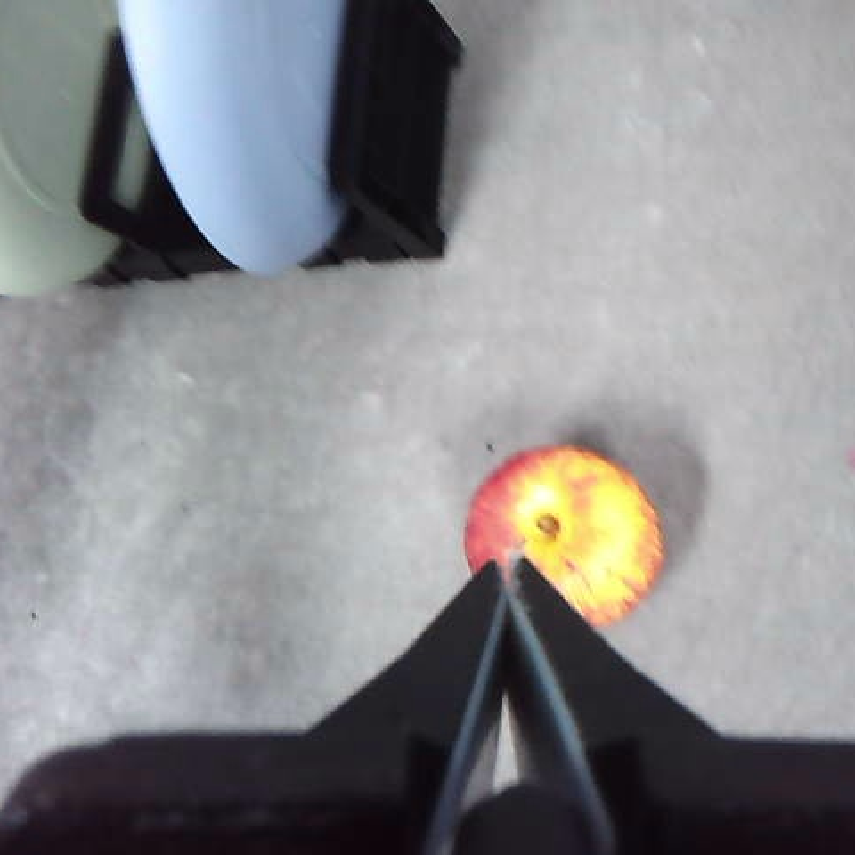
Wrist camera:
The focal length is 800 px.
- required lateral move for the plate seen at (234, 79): left
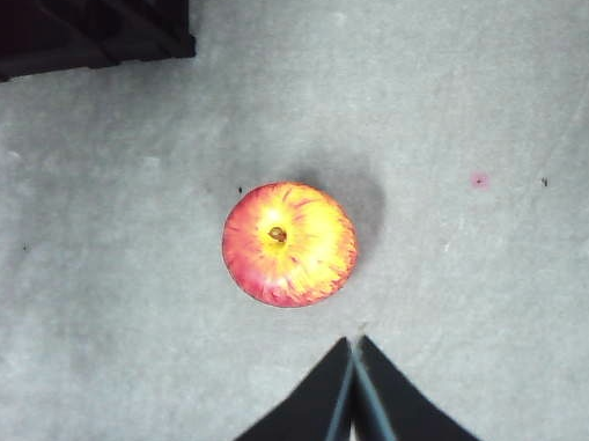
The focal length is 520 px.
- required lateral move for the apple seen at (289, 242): left
